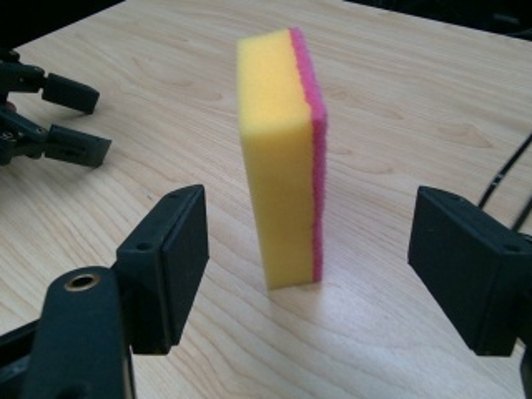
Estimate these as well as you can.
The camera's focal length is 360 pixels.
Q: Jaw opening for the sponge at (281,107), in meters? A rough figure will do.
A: ~0.03 m.
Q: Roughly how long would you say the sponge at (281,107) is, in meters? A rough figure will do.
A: ~0.12 m.
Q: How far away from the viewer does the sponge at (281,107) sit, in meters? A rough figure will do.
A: ~0.12 m.
